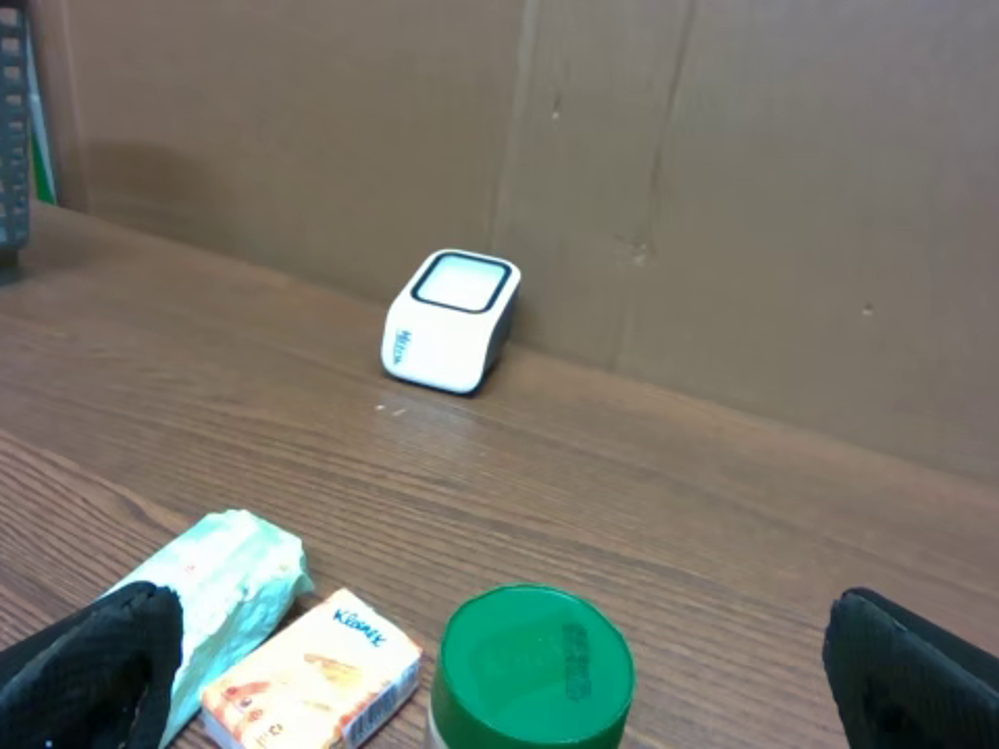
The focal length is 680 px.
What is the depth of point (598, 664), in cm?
22.1
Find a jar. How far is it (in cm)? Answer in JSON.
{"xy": [533, 679], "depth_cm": 21.3}
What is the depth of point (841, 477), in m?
0.525
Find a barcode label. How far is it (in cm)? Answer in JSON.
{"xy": [402, 685], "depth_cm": 28.5}
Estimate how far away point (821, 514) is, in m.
0.471
